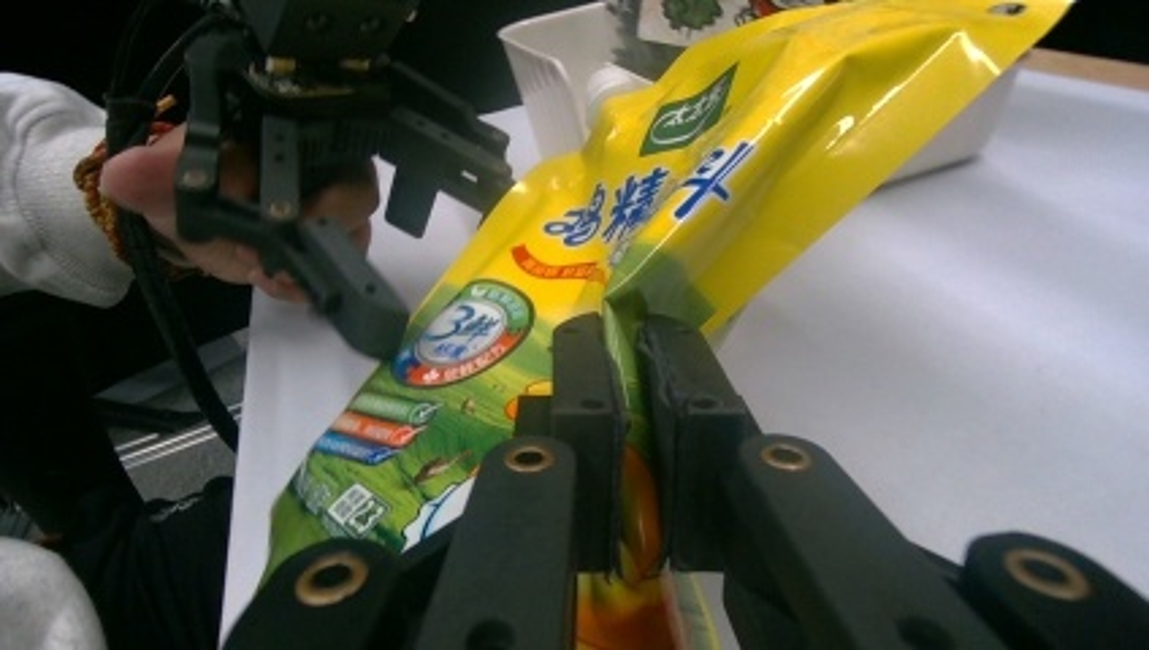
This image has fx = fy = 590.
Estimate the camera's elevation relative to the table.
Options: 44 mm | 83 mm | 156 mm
156 mm
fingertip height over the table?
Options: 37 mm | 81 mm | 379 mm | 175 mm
81 mm
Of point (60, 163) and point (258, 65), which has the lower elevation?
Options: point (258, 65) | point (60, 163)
point (60, 163)
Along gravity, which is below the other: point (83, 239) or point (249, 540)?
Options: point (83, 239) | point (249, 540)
point (249, 540)
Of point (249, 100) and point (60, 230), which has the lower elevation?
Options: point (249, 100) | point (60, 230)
point (60, 230)
